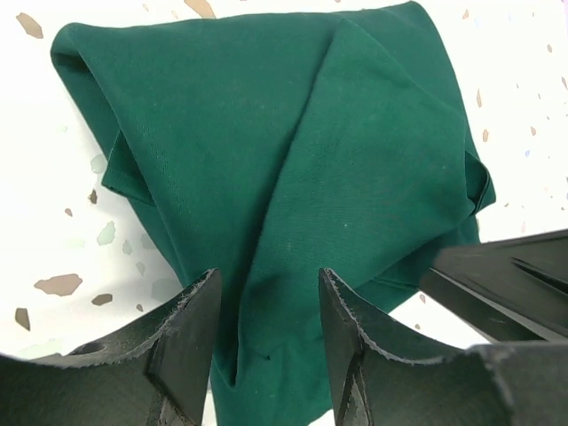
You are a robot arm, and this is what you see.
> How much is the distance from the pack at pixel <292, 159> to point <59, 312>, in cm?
14.8 cm
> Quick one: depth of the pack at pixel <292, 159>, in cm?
18.2 cm
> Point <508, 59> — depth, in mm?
452 mm
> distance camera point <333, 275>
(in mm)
132 mm
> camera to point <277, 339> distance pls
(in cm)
18.1 cm
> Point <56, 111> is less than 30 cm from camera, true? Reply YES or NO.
YES
